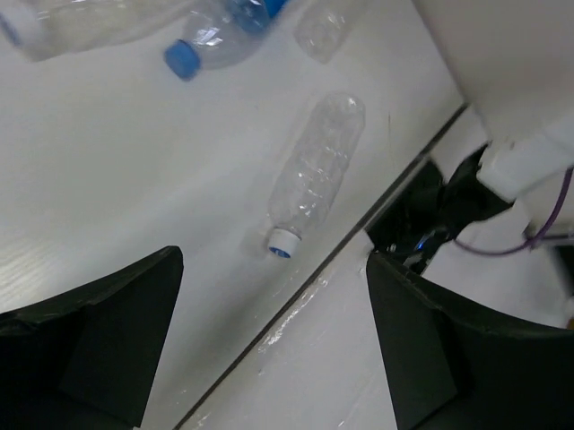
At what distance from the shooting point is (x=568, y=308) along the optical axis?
775 mm

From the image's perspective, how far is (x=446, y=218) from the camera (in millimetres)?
443

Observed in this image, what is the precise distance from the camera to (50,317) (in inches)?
2.88

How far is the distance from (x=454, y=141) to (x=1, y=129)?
0.630 m

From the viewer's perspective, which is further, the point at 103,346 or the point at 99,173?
the point at 99,173

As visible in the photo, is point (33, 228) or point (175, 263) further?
point (33, 228)

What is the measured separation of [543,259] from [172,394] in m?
0.792

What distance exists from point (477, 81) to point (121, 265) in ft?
2.190

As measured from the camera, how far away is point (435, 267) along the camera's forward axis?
0.549 metres

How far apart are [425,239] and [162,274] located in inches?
17.13

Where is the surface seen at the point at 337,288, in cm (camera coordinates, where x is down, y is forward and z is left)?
(8.7, 43.5, -6.2)

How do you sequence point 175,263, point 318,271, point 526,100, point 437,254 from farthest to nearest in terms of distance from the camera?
point 526,100 → point 437,254 → point 318,271 → point 175,263

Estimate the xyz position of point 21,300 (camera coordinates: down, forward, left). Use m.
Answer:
(0.064, 0.271, 0.206)

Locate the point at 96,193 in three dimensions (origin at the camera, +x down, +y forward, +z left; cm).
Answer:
(-2.2, 31.0, 16.9)

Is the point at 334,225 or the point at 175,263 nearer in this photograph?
the point at 175,263

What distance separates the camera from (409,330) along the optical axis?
0.098 metres

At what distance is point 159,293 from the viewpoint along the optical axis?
12.6cm

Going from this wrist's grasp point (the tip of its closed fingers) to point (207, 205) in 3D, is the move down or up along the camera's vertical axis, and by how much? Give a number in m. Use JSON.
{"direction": "up", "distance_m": 0.030}

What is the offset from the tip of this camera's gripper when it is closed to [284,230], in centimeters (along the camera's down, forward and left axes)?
(-0.4, 21.8, -0.4)

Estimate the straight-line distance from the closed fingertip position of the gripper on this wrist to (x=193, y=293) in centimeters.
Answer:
21.9

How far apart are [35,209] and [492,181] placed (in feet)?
1.447

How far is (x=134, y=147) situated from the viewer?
0.334 meters

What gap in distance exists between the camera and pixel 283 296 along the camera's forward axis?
15.62 inches

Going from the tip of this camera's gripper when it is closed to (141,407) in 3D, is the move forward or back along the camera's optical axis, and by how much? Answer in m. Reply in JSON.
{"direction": "back", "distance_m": 0.037}

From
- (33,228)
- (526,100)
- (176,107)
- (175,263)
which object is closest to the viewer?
(175,263)

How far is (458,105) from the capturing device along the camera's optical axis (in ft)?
2.162

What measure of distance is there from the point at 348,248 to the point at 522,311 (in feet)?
1.501
